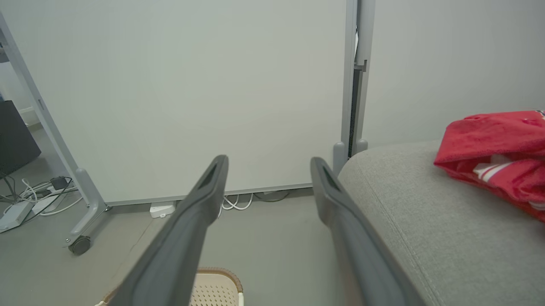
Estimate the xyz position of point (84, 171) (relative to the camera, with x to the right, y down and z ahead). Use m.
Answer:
(-0.685, 0.072, 0.749)

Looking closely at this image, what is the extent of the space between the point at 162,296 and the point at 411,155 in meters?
0.449

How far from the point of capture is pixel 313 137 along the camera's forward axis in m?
0.709

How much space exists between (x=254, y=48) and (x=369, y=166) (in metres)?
0.435

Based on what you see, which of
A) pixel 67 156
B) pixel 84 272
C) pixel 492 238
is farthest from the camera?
pixel 67 156

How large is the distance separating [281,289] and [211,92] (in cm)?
58.7

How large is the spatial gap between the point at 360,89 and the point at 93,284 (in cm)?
99.7

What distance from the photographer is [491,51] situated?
0.583m

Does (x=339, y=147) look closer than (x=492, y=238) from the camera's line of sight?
No

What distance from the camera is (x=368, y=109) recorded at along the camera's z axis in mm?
669

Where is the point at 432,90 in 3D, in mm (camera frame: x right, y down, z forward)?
(509, -193, 641)

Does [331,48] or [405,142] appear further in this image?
[405,142]

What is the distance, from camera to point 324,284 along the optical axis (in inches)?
21.06

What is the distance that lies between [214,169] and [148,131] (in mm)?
703

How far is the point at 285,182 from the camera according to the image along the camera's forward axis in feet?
2.592

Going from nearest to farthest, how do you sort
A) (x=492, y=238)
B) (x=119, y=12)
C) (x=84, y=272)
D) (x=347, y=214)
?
(x=347, y=214) < (x=492, y=238) < (x=119, y=12) < (x=84, y=272)

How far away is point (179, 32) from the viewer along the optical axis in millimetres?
558

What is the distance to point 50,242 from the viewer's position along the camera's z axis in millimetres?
756

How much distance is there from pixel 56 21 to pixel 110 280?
75.4 centimetres

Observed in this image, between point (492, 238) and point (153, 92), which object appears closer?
point (492, 238)

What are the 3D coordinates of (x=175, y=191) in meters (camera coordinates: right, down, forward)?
(-0.364, 0.152, 0.796)

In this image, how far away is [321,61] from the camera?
0.599m

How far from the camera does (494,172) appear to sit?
0.235 m
